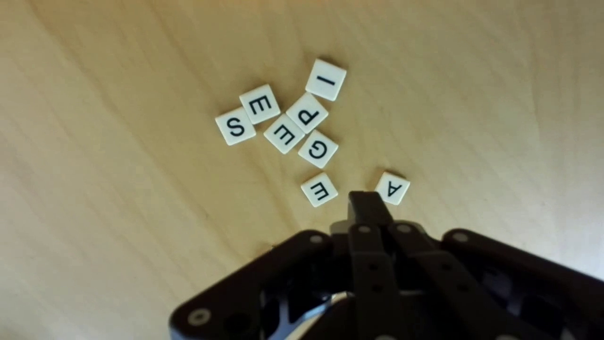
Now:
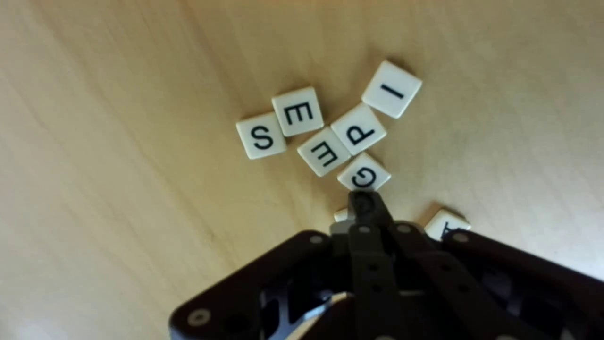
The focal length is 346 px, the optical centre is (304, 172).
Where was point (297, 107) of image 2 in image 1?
[258, 100]
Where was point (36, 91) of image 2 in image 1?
[65, 110]
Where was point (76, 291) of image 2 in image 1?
[98, 279]
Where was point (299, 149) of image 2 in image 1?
[265, 133]
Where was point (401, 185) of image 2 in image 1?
[348, 153]
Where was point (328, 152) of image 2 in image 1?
[287, 133]
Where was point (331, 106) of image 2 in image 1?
[284, 98]
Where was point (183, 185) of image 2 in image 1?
[179, 174]
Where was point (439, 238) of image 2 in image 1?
[386, 195]
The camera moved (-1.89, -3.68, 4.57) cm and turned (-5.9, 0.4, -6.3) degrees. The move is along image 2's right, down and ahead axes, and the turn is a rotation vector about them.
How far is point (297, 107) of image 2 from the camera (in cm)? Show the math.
Same point in image 1: (258, 100)
Lens distortion: small
Corrected for the turn = (258, 100) rotated by (5.9, -0.4, 6.3) degrees = (265, 57)
Shift in y = 57 - 107 = -50 px
Pixels from centre = 57 - 172 = -115 px
Depth = (focal length * move down - pixels from centre * move ahead) / shift = (346 * (-3.68) - (-115) * 4.57) / (-50) = (-1273.28 - (-525.55)) / (-50) = -747.73 / (-50) = 15.0 cm
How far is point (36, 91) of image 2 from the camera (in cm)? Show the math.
Same point in image 1: (65, 110)
Lens distortion: small
Corrected for the turn = (65, 110) rotated by (5.9, -0.4, 6.3) degrees = (65, 45)
Shift in y = 45 - 91 = -46 px
Pixels from centre = 45 - 172 = -127 px
Depth = (focal length * move down - pixels from centre * move ahead) / shift = (346 * (-3.68) - (-127) * 4.57) / (-46) = (-1273.28 - (-580.39)) / (-46) = -692.89 / (-46) = 15.1 cm
